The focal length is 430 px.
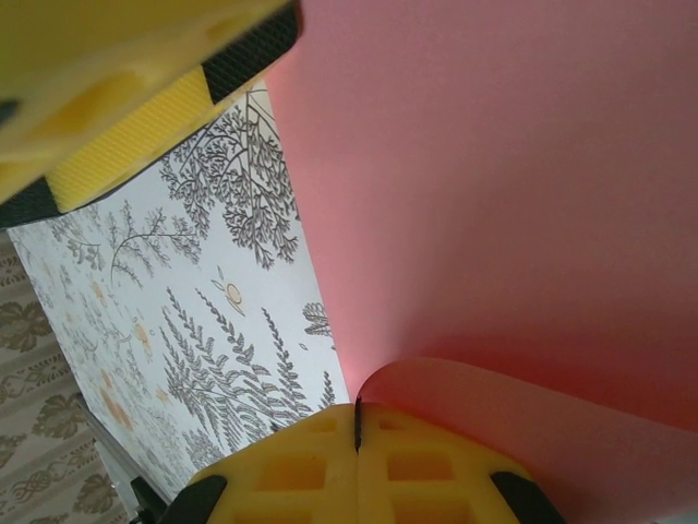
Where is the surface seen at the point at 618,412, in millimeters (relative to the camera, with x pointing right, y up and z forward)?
(39, -22, 62)

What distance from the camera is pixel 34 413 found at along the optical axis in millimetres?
561

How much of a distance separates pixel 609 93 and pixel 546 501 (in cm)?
5.3

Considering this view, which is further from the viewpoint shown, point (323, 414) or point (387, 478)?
point (323, 414)

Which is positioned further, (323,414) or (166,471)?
(166,471)

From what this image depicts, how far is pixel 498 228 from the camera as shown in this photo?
0.069 meters

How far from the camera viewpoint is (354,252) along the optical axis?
0.093 m

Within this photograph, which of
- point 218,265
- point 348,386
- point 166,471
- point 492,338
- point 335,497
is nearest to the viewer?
point 335,497

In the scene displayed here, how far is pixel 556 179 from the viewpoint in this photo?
60mm

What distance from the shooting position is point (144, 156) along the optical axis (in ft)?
0.278

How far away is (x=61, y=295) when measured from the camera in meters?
0.361

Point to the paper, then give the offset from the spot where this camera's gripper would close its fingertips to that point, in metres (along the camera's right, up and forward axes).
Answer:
(491, 164), offset (0.020, 0.051, -0.028)

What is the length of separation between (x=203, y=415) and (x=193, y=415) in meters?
0.016

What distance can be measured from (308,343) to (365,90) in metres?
0.073

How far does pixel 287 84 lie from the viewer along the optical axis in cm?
8.9

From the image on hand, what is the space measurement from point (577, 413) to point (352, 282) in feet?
0.167

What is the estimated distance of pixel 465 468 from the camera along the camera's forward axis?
6.4 centimetres

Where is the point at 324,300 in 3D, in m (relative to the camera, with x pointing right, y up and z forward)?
(-0.007, -0.010, 0.108)
